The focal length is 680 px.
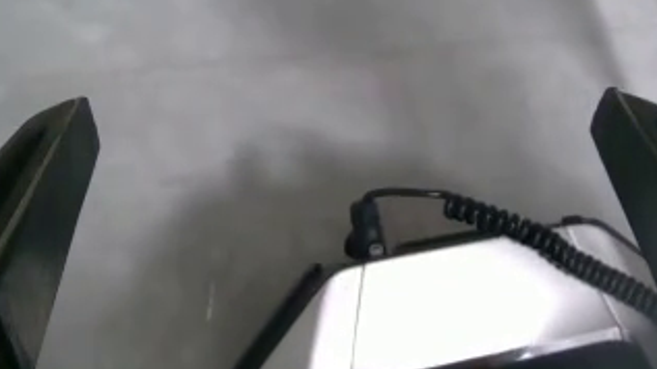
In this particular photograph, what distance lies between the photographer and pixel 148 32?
0.73 meters

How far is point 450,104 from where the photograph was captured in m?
0.80

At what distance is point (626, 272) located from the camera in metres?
0.53

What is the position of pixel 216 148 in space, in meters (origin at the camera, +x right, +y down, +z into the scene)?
(-0.124, -0.040, 0.746)

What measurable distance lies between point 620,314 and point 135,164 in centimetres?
48.9

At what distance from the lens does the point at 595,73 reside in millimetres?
845

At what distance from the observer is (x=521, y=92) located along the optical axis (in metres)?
0.82

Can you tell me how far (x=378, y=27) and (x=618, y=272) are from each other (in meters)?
0.39

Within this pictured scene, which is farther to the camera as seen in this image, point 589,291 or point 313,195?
point 313,195

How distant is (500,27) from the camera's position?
0.82 metres

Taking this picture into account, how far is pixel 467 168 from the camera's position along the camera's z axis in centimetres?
80.6

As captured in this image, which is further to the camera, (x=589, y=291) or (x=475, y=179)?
(x=475, y=179)

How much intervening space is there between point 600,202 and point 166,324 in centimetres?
53.4

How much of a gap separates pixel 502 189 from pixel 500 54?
0.16 m

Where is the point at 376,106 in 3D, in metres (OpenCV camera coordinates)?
(0.055, -0.090, 0.784)

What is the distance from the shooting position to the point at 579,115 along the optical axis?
0.83 metres

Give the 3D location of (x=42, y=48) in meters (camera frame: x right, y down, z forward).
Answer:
(-0.305, -0.145, 0.704)

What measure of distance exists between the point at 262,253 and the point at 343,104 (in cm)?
19.2

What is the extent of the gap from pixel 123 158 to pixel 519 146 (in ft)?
1.51

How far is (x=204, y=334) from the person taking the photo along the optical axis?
0.75 metres
